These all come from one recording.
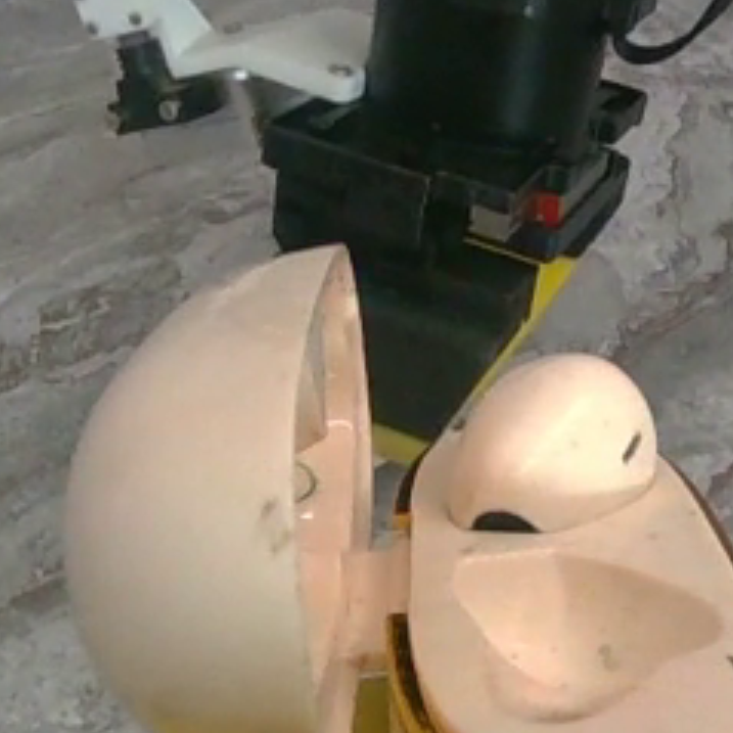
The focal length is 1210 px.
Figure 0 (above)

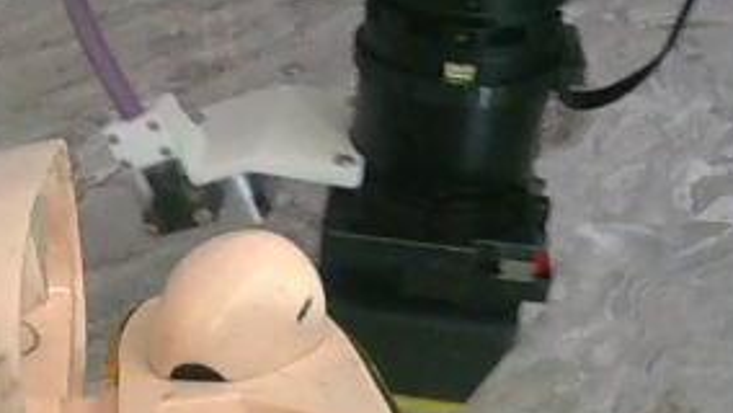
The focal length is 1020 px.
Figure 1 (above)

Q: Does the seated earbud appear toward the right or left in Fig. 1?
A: Left
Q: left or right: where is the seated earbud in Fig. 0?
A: Right
